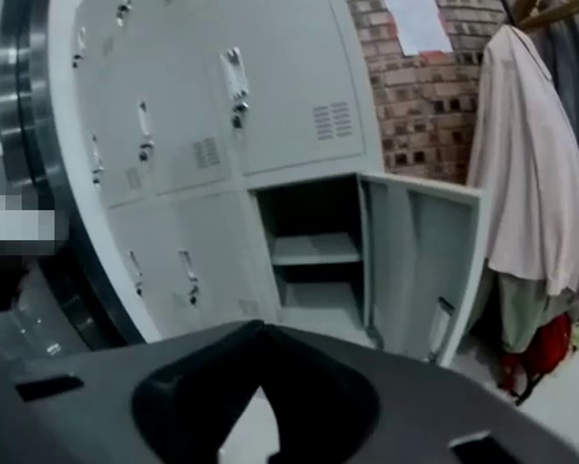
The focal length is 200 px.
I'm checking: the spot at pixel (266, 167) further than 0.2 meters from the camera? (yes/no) Yes
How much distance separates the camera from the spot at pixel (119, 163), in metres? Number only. 0.492
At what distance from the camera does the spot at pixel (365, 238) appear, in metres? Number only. 0.428
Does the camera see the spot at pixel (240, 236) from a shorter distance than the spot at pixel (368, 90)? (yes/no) No
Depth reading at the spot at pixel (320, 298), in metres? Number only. 0.697
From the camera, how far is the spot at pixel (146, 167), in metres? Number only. 0.475
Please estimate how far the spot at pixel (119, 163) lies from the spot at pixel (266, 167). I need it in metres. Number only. 0.497
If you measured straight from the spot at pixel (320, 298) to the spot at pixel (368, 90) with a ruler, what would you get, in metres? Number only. 0.613
